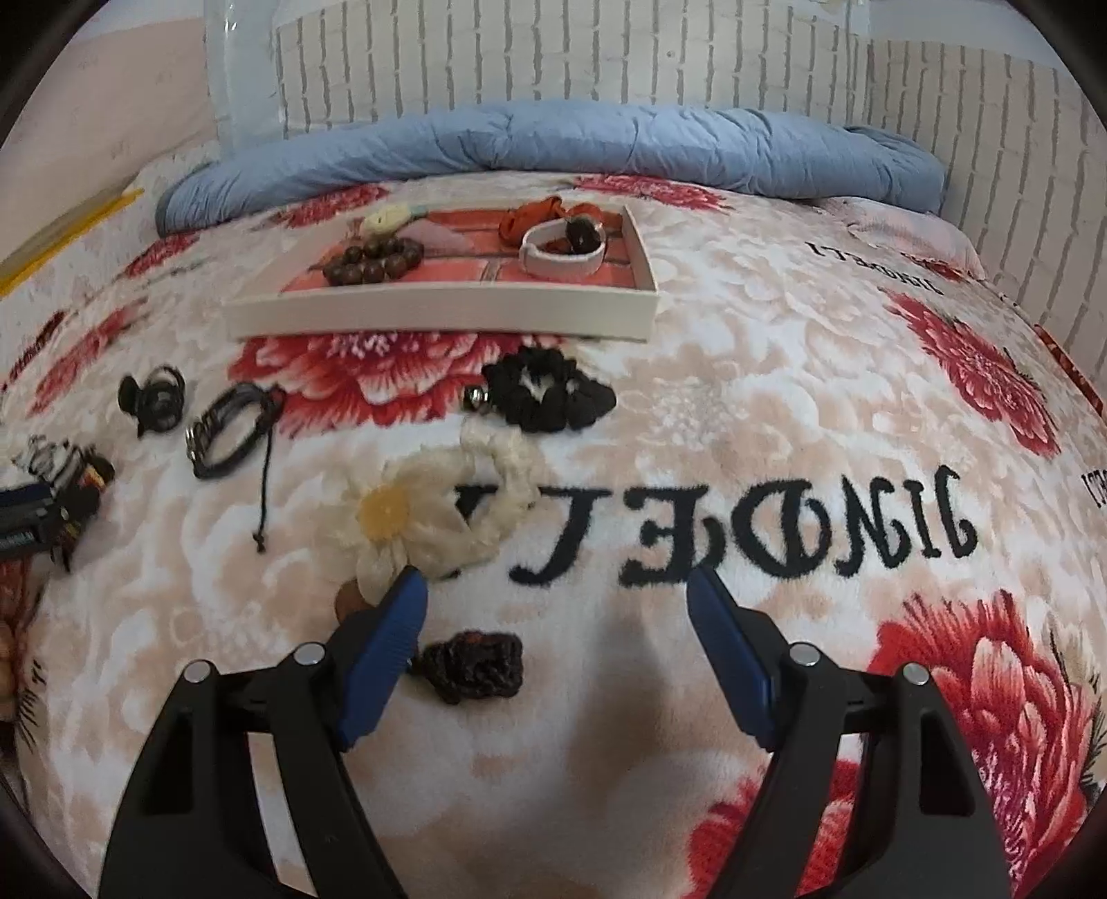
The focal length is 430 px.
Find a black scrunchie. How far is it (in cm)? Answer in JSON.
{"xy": [547, 398], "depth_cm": 19.4}
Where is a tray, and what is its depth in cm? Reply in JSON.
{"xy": [443, 312], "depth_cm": 25.3}
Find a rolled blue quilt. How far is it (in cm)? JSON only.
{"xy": [554, 153], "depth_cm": 65.8}
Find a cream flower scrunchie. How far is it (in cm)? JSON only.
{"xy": [436, 512], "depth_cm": 13.6}
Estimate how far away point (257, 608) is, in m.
0.127
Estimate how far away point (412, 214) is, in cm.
36.9
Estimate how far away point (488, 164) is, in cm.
68.2
